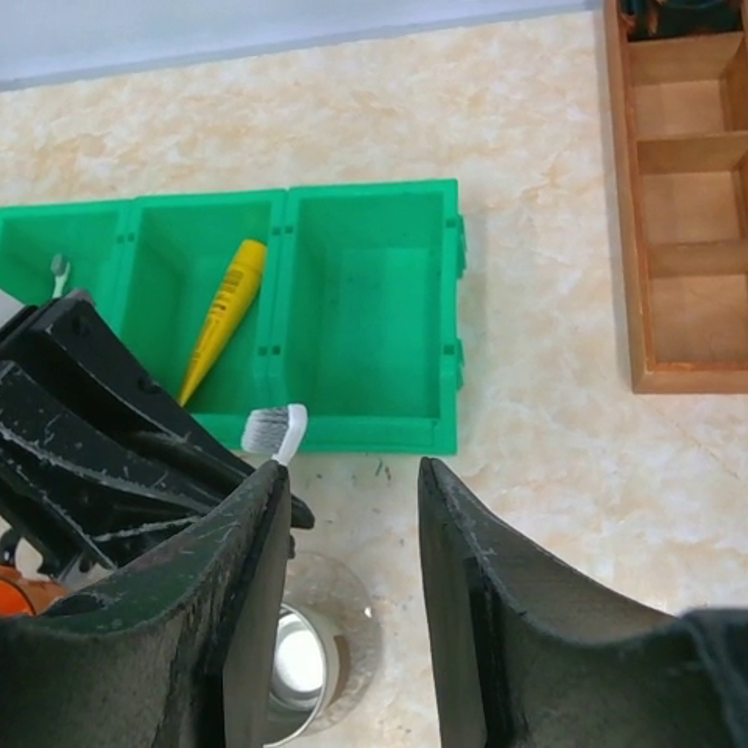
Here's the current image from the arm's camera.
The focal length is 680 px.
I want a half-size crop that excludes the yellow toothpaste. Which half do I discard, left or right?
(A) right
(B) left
B
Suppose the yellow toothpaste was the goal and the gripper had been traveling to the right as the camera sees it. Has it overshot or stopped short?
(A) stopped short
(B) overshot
B
